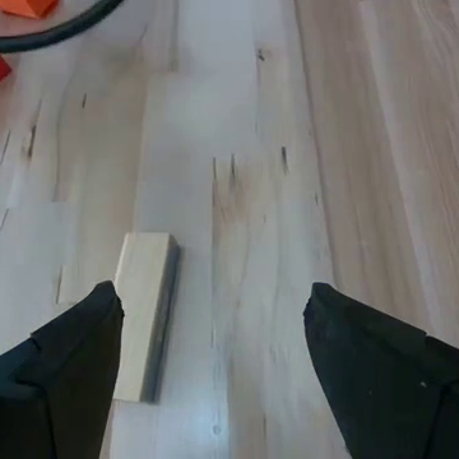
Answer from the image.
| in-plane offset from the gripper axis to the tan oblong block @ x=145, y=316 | Left 2 cm / down 4 cm. |
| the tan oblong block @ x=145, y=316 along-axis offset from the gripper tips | 6 cm. |
